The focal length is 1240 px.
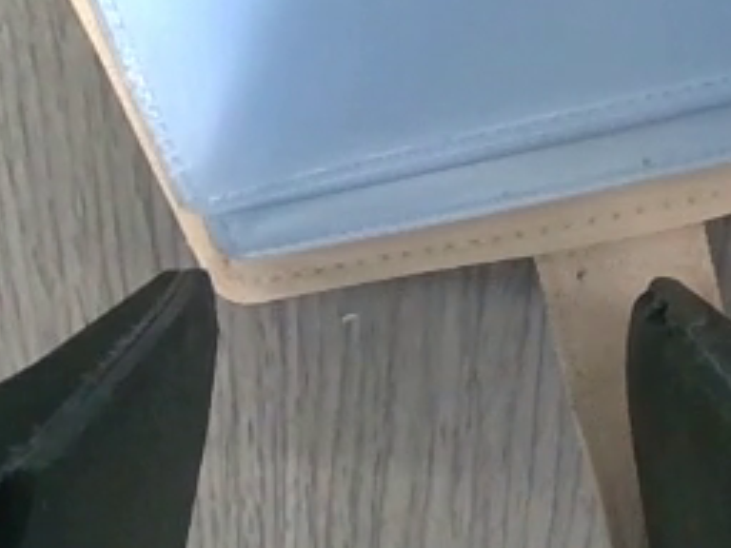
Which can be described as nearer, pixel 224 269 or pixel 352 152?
pixel 352 152

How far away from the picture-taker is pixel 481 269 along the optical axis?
0.160 meters

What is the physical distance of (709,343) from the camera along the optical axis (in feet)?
0.377

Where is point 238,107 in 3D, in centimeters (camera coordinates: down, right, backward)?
(-1.9, -1.4, -13.7)

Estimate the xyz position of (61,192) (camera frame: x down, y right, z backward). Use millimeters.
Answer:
(-11, -38, -160)

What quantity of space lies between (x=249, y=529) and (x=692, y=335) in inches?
3.76

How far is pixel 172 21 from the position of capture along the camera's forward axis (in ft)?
0.435

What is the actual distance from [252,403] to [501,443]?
0.035m

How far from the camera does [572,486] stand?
180mm

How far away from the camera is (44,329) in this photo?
0.173 meters

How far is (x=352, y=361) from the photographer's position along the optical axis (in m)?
0.171

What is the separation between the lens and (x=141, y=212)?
0.527 feet

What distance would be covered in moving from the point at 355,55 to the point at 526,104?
1.9 cm

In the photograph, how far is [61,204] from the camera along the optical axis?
16.1 centimetres

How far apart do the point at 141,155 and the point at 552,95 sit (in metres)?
0.054

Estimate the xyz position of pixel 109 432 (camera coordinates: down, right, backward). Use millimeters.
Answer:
(13, -21, -105)

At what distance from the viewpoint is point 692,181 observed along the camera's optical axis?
14.0 centimetres

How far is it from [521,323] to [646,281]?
0.064 ft
